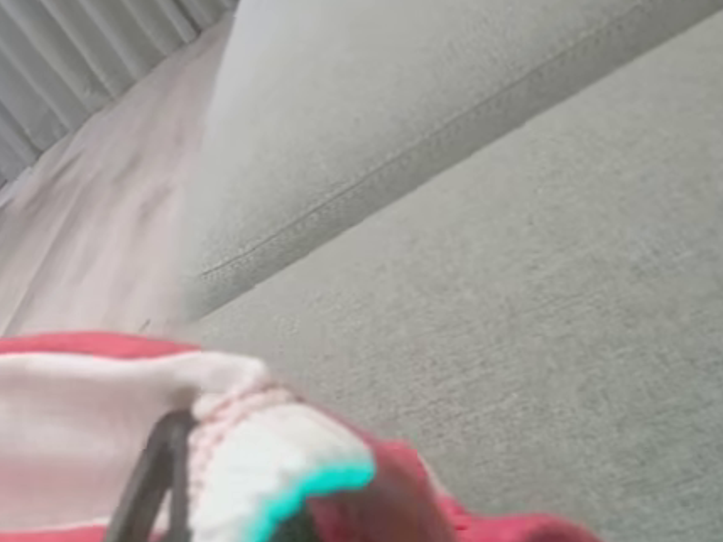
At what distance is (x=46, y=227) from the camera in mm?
2620

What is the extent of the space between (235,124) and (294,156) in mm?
144

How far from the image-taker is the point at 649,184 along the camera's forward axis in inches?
10.87

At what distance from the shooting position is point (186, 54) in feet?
11.313

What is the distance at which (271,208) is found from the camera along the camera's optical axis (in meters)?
0.571

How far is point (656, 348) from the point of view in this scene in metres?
0.216

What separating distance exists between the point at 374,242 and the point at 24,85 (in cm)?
377.2

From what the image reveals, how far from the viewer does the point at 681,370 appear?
207 millimetres

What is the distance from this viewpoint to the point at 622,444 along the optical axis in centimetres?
19.7

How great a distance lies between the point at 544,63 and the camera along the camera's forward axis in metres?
0.521

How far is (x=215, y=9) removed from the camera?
3635mm

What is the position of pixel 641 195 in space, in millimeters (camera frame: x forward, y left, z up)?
(274, -82, 22)

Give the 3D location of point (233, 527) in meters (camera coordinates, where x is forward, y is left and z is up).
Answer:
(0.070, 0.011, -0.022)

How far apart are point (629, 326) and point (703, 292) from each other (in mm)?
19

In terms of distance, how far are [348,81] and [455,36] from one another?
0.267 feet

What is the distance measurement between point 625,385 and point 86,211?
241.6cm

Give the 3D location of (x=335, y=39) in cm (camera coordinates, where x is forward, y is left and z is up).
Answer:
(68.6, 2.3, 18.1)
